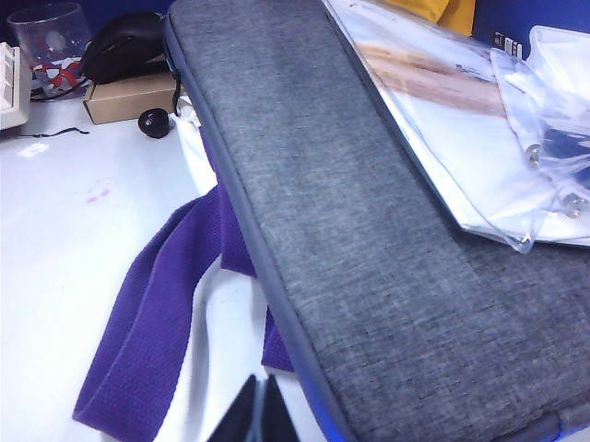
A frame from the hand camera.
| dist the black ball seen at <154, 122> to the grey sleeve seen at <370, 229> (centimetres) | 30.4 |
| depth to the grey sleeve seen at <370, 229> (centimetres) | 18.2 |
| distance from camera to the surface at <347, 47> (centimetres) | 29.6 |
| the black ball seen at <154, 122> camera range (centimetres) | 41.2 |
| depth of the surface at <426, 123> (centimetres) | 21.3 |
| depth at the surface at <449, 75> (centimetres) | 29.1 |
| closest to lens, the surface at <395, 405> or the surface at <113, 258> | surface at <395, 405> |
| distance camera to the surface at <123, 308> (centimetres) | 23.8 |
